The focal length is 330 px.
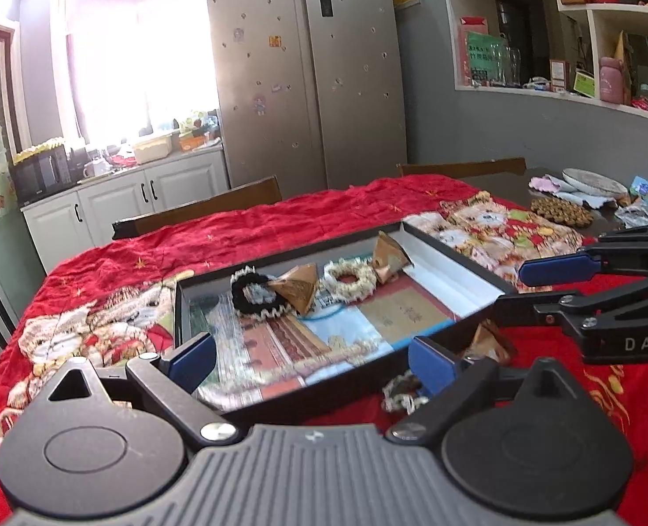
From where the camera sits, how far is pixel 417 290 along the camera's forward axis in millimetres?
365

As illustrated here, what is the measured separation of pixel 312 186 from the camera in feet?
5.051

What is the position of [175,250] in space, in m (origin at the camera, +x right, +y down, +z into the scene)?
(-0.258, -0.021, 0.529)

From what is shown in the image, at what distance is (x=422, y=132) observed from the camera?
1.544 meters

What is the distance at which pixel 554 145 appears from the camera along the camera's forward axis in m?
0.854

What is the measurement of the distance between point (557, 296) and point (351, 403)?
0.573 feet

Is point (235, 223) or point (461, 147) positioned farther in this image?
point (461, 147)

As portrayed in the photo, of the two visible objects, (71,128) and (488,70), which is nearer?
(488,70)

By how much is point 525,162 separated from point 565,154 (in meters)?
0.191

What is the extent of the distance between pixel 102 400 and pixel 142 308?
0.373m

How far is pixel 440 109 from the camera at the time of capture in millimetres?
1363

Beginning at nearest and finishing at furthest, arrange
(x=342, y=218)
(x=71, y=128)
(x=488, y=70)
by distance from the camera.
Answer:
(x=342, y=218)
(x=488, y=70)
(x=71, y=128)

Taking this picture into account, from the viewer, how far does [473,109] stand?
1.180 metres

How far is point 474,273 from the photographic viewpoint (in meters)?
0.345

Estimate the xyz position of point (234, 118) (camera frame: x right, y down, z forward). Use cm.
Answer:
(-38.8, -63.6, 130.1)

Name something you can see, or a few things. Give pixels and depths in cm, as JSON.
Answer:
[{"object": "plate", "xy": [593, 181], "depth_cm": 65.0}, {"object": "black scrunchie", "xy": [254, 294], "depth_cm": 35.7}, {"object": "cream scrunchie", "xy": [349, 280], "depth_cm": 39.0}, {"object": "brown beaded mat", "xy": [560, 212], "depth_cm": 55.3}, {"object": "brown paper pyramid", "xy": [300, 287], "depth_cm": 34.1}, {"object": "black-rimmed tray", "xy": [452, 280], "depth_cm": 37.1}]

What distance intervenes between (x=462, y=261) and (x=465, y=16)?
137.0cm

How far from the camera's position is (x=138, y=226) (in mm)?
738
